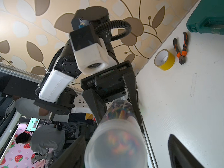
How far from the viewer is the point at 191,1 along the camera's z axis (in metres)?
0.517

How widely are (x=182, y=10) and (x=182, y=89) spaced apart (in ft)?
1.459

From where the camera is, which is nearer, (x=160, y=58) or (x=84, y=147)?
(x=84, y=147)

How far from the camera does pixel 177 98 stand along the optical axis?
410 mm

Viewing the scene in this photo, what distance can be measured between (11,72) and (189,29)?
1001 millimetres

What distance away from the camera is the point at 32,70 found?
0.748 m

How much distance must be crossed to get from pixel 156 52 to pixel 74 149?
65.4cm

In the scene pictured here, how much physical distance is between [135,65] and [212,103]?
19.87 inches

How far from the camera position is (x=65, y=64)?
273 mm

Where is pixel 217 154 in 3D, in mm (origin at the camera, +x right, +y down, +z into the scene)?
(293, 182, 264)

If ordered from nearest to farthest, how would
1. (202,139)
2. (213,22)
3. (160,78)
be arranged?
1. (202,139)
2. (213,22)
3. (160,78)

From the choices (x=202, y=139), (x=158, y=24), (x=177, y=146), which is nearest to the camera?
(x=177, y=146)

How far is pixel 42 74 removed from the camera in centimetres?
76.4

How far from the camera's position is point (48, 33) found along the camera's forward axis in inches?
23.81

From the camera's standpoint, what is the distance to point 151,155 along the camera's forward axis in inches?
17.21

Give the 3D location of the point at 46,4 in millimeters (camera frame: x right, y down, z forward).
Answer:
(-303, -348, 525)

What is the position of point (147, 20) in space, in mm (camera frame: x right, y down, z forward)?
(202, -336, 571)

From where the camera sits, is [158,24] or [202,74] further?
[158,24]

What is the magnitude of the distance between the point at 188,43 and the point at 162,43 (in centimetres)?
23.2

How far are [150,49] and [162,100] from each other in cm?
35.7

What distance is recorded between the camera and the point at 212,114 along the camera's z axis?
0.296 meters

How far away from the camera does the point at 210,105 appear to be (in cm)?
30.7

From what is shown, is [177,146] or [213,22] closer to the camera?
[177,146]
